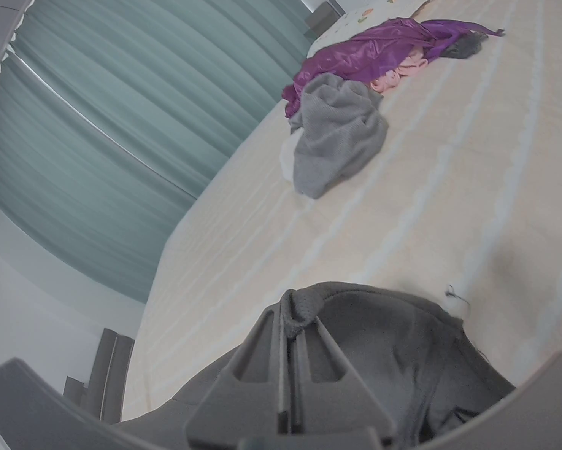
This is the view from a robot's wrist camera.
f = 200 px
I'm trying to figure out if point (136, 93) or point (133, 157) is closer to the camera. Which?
Point (136, 93).
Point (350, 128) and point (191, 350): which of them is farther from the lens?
Point (191, 350) is further away.
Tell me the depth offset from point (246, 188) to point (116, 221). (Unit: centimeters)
by 92.7 cm
